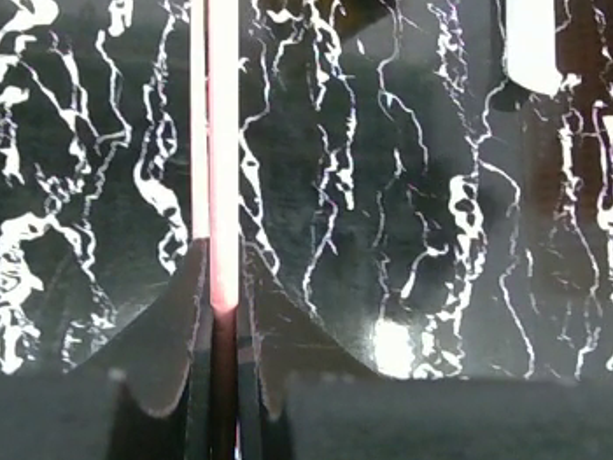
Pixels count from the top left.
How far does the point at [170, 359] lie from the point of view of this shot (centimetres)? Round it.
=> 8cm
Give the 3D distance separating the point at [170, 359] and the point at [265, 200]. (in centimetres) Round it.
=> 35cm
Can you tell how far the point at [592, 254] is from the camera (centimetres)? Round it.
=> 53cm
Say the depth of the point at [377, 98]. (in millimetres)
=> 476mm
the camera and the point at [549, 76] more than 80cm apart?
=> no
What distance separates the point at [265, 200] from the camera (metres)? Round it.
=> 0.43m
